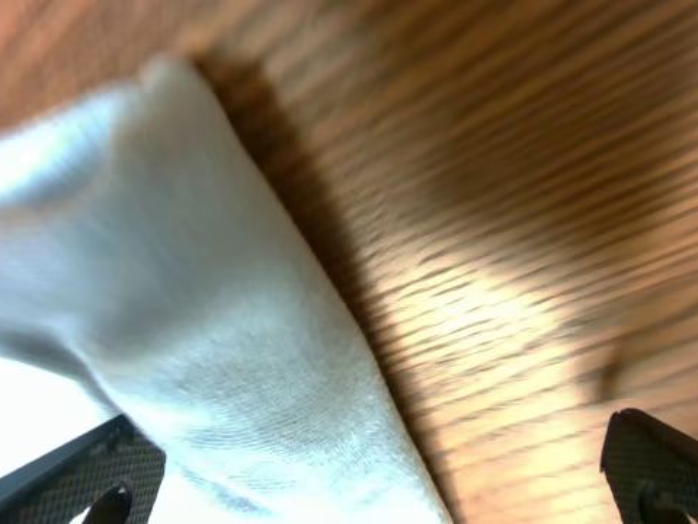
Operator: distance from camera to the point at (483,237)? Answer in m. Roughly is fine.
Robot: 0.08 metres
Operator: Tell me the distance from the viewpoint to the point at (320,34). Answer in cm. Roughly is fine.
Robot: 7 centimetres
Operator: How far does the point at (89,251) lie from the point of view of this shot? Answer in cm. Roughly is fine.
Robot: 9 centimetres
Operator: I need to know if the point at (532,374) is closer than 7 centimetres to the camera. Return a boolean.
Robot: false
